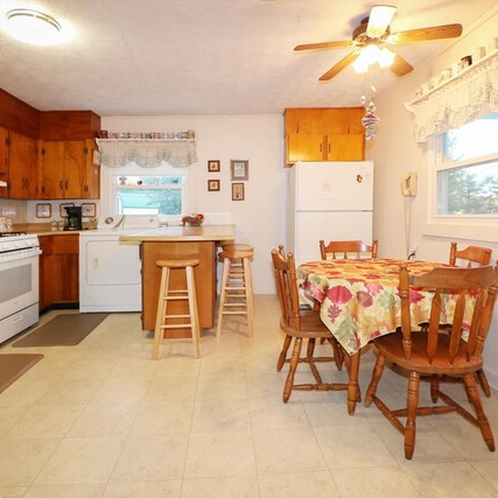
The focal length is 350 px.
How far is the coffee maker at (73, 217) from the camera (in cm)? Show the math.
Endpoints: (73, 205), (73, 230)
Real size ≈ 30.9 cm
Size in pixels = 230 − 205 = 25 px
Depth = focal length × real size ÷ size in pixels = 350 × 30.9 ÷ 25 = 432.6 cm
